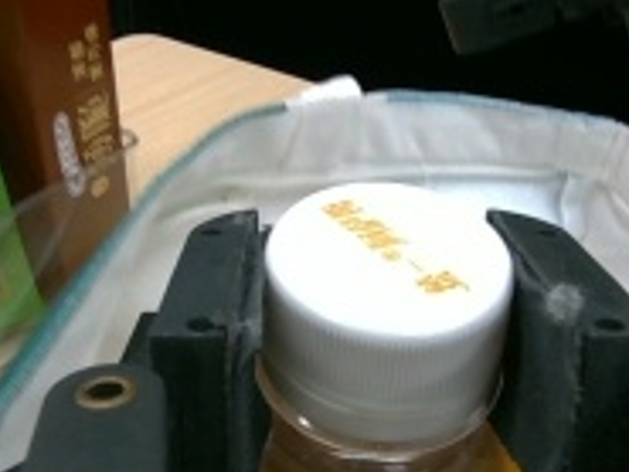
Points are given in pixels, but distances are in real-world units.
The segment joining the point at [117, 402] and the point at [222, 62] has a length of 0.606 m.
The camera is separated from the point at [385, 453] by 0.083 m.
The point at [198, 266] sits 0.089 m from the camera.
Depth comparison of the point at [117, 402] and the point at [498, 181]: the farther is the point at [498, 181].
From the viewpoint of this photo, the point at [222, 62] is 0.646 m away.
